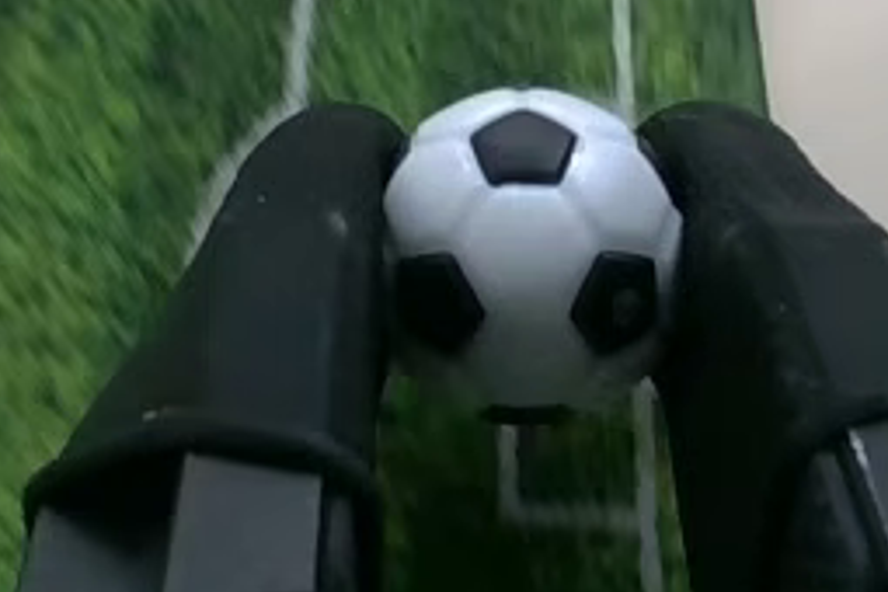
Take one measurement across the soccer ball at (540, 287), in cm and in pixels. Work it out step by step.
Physical span ≈ 2.1 cm
Opposite edges: (519, 90), (554, 412)
Span in pixels = √((554 − 519)² + (412 − 90)²) = 324 px
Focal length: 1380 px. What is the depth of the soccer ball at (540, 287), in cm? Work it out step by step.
Depth = focal length × physical span ÷ span in pixels = 1380 × 2.1 ÷ 324 = 8.9 cm
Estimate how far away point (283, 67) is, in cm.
12.9
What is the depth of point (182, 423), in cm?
6.3
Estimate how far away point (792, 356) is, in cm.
6.8
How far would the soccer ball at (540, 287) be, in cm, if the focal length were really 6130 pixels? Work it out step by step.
Depth = focal length × physical span ÷ span in pixels = 6130 × 2.1 ÷ 324 = 39.7 cm
